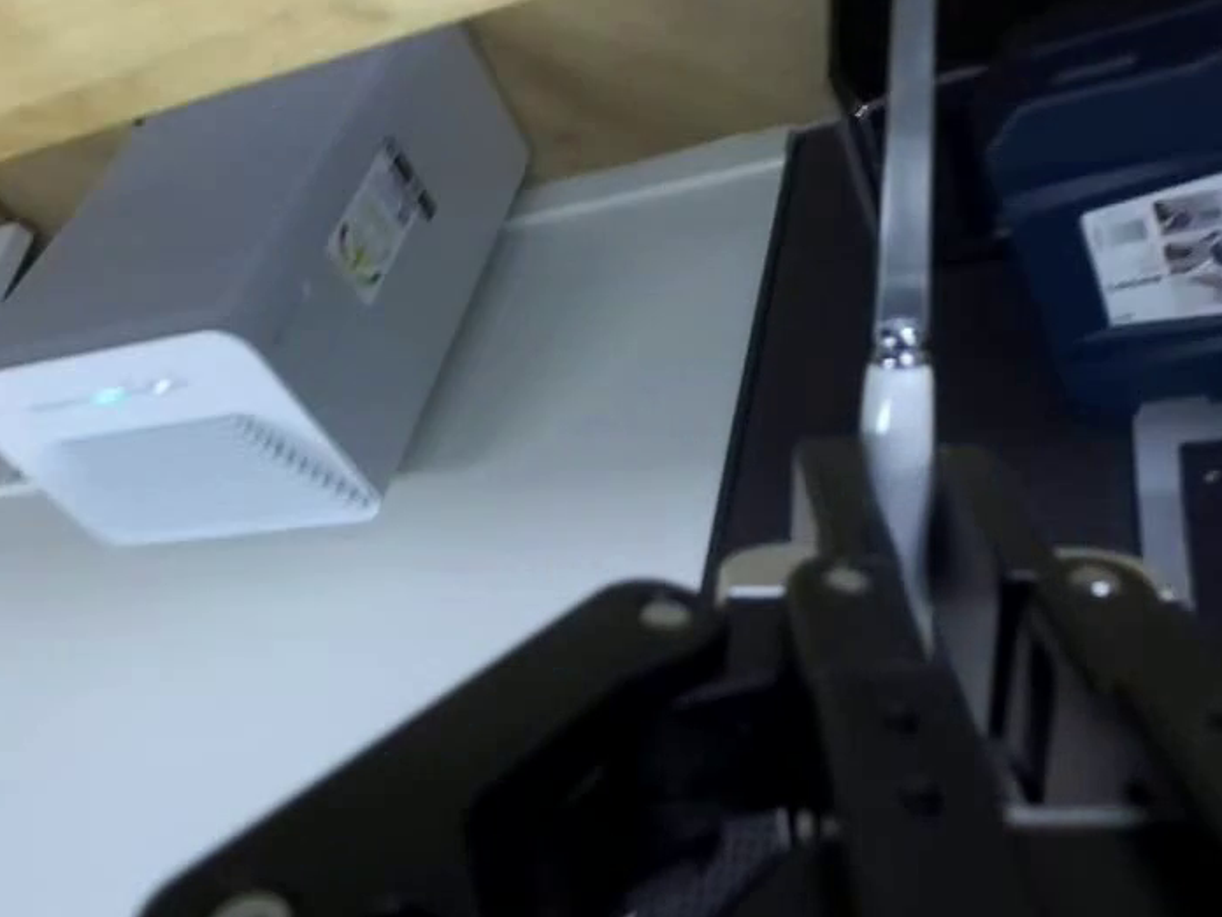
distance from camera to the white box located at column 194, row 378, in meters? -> 1.03 meters
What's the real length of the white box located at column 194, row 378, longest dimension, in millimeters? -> 605 millimeters
